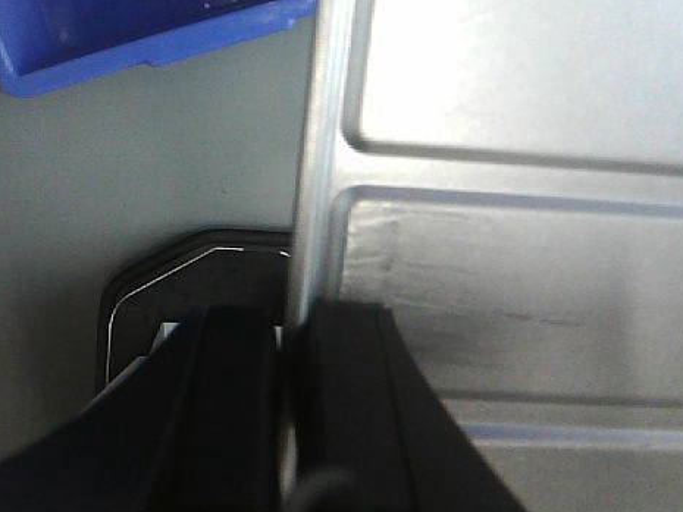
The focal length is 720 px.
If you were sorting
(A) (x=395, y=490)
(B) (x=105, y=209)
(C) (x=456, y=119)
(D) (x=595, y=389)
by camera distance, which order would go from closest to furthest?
1. (A) (x=395, y=490)
2. (C) (x=456, y=119)
3. (D) (x=595, y=389)
4. (B) (x=105, y=209)

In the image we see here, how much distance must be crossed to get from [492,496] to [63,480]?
4.0 centimetres

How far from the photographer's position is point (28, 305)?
90.8 cm

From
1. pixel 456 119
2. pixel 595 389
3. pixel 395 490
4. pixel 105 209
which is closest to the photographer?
pixel 395 490

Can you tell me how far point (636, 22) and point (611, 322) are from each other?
0.168 feet

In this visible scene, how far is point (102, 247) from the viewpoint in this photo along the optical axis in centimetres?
90.3

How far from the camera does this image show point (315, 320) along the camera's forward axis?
4.23 inches

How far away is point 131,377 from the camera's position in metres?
0.088

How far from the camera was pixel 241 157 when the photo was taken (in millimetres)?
930

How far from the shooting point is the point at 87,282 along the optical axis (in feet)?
3.003

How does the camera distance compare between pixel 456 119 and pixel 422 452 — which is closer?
pixel 422 452

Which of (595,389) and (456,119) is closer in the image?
(456,119)

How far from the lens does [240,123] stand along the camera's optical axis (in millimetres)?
925

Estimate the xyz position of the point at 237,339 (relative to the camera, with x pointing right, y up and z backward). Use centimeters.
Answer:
(-1.5, -1.2, -10.1)

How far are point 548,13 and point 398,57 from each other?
2.4cm

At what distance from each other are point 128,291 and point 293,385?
85.0 cm

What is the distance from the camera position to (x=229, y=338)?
3.99 inches

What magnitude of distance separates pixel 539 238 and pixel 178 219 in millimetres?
823

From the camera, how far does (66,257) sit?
2.960ft

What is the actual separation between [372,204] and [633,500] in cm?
8.0

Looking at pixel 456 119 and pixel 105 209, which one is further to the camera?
pixel 105 209

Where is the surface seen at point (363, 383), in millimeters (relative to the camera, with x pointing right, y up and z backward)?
(3, -16, -91)

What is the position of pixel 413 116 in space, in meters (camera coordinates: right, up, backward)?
(0.011, 0.022, -0.115)
